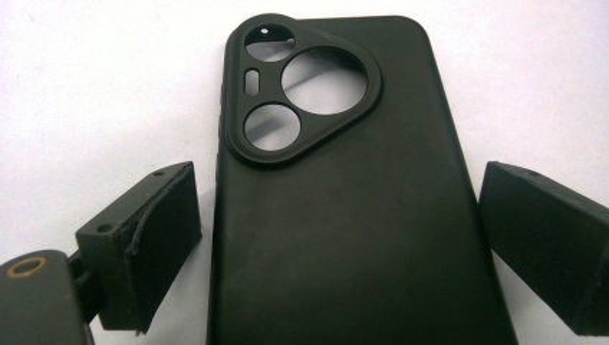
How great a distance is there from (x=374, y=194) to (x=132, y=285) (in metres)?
0.063

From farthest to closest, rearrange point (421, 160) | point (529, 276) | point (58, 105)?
point (58, 105)
point (421, 160)
point (529, 276)

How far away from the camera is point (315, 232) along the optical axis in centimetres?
8.6

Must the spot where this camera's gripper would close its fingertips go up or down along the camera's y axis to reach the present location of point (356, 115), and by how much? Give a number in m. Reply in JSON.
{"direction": "up", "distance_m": 0.026}

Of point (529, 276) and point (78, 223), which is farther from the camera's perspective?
point (78, 223)

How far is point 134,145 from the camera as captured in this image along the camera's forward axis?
11.0cm

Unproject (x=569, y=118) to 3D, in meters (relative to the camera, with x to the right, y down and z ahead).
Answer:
(0.096, -0.020, 0.112)

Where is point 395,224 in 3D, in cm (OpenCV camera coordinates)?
(2.4, 1.4, 8.3)

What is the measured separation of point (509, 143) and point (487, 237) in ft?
0.149

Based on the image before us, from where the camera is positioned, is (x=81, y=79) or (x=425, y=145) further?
(x=81, y=79)

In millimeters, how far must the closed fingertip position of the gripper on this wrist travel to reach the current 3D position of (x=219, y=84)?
60

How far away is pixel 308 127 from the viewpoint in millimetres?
98

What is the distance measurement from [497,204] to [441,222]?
14mm

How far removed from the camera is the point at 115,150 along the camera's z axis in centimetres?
10.9

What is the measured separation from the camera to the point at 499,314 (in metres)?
0.070

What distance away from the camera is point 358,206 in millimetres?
88

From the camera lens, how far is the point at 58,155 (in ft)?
0.357

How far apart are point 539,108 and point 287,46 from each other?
3.87 inches

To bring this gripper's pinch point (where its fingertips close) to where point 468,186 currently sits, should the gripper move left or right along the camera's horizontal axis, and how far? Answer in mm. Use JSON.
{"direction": "right", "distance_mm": 35}

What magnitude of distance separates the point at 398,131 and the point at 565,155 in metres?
0.061

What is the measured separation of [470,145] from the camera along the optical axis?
0.108 m

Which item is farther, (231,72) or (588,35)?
(588,35)

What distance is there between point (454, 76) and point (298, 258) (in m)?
0.093

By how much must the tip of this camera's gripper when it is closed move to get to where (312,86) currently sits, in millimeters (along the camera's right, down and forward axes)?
(-7, -40, 6)

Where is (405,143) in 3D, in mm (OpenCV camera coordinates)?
(32, -9, 97)

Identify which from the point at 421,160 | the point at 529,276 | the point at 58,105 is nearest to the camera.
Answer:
the point at 529,276

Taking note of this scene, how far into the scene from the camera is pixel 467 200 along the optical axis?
8.2cm
